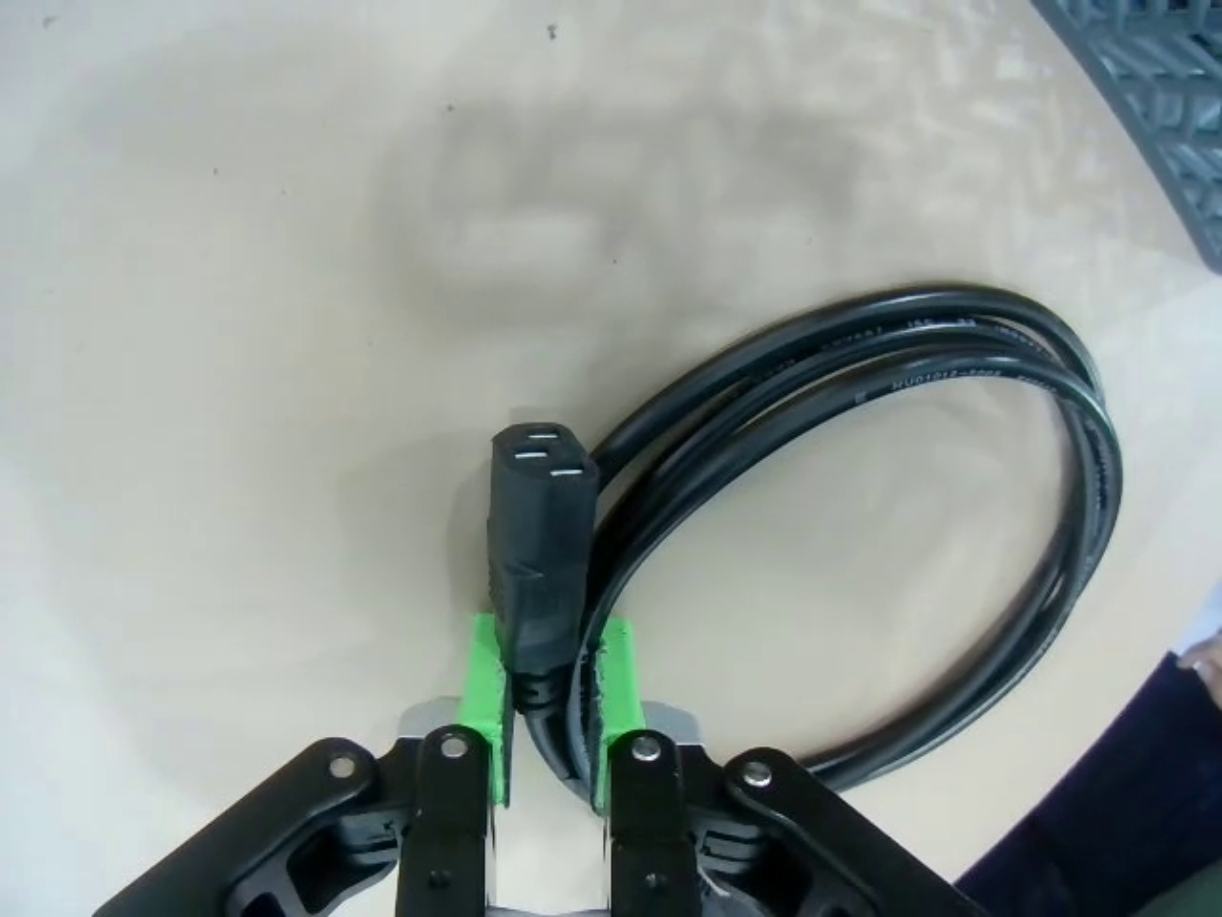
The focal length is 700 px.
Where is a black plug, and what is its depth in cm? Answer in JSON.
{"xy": [545, 476], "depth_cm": 11.0}
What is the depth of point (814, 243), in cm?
13.0
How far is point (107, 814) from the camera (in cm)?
16.1
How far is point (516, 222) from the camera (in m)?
0.121
